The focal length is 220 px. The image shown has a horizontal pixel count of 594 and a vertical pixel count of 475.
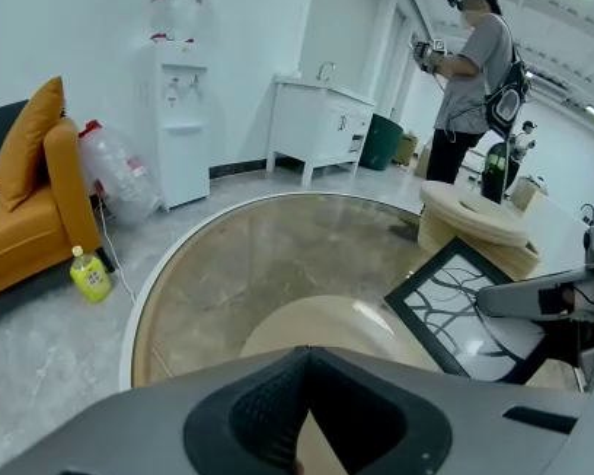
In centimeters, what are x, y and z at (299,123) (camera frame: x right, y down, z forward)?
(1.2, -91.7, 165.2)

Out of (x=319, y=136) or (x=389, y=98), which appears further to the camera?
(x=389, y=98)

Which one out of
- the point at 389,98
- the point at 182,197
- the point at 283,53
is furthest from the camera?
the point at 389,98

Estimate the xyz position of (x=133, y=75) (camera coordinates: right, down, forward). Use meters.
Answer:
(-0.871, -0.857, 0.859)

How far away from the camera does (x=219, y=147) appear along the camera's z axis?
5.098 ft

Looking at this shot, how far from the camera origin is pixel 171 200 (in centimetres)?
114.7

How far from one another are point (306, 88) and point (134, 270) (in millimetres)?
1612

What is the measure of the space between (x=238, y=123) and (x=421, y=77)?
16.754 ft

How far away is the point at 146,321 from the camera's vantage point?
0.17 meters

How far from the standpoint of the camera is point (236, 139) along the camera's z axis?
1630 mm

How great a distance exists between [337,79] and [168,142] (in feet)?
7.36

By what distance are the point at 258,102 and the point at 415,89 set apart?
4.63 metres

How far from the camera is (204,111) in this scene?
3.511 feet

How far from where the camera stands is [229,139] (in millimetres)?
1579

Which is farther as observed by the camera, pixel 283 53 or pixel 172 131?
pixel 283 53

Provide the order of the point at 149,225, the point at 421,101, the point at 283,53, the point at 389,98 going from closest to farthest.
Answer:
the point at 149,225 < the point at 283,53 < the point at 389,98 < the point at 421,101

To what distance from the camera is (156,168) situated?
101.9 cm

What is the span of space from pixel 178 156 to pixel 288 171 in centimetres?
120.5

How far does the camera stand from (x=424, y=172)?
10.688 ft

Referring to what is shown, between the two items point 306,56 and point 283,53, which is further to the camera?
point 306,56

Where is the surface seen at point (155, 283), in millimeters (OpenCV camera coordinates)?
(-147, 47, 204)

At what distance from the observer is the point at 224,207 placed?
1.30 metres

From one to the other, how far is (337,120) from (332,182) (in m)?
0.59
